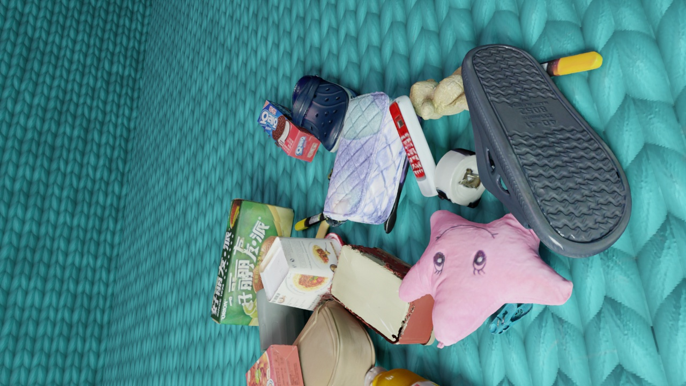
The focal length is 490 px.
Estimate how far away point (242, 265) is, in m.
0.93
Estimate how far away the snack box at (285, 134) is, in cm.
101.5
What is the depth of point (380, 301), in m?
0.62
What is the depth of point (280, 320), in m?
0.84
